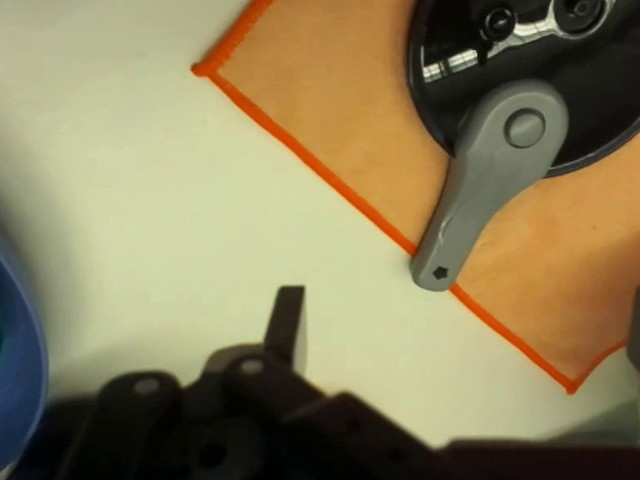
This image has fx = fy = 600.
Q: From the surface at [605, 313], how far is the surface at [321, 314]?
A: Approximately 15.9 cm.
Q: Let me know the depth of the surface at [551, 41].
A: Approximately 24.1 cm.
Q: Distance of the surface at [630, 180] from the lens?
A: Approximately 28.7 cm.
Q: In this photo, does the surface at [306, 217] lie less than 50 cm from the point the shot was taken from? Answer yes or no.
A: Yes.
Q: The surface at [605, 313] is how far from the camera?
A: Approximately 32.9 cm.
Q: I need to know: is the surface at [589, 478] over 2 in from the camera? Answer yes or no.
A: Yes.
